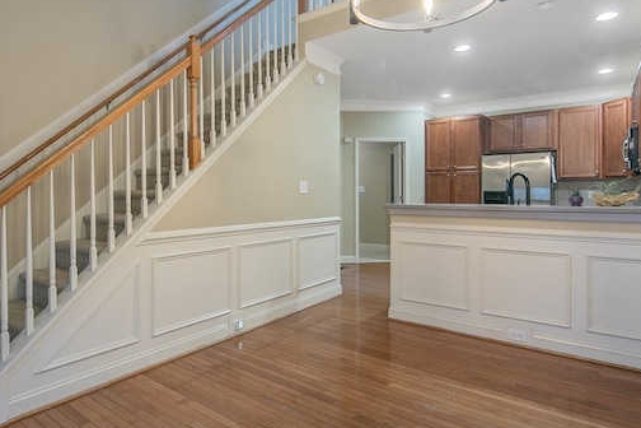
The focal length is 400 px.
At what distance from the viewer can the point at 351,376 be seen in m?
2.62

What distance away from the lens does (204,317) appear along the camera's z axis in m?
3.07

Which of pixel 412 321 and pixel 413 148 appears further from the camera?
pixel 413 148

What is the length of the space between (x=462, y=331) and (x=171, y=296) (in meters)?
2.34

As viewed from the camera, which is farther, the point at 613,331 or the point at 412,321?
the point at 412,321

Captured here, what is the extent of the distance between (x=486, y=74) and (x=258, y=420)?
15.5ft

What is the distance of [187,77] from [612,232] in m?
3.22

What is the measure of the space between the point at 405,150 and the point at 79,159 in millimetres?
4897

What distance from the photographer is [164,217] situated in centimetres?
275

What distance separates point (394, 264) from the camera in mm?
3766

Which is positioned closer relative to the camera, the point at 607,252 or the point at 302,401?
the point at 302,401

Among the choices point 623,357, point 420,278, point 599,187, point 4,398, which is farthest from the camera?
point 599,187

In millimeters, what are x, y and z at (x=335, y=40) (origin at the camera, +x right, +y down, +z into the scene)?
(134, -1682, 3862)

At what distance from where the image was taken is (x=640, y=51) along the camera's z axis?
4.35 metres

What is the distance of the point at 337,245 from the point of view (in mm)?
4605

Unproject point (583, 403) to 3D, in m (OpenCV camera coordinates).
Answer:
(1.45, 1.05, 2.37)

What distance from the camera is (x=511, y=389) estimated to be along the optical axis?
8.24ft

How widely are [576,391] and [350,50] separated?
338 cm

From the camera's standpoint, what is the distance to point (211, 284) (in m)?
3.13

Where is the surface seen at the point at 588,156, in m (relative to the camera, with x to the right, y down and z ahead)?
(3.65, -0.80, 5.76)

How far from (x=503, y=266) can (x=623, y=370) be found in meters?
0.94

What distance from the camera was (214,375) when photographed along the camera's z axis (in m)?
2.61

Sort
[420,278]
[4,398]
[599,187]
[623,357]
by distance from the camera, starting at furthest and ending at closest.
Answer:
1. [599,187]
2. [420,278]
3. [623,357]
4. [4,398]
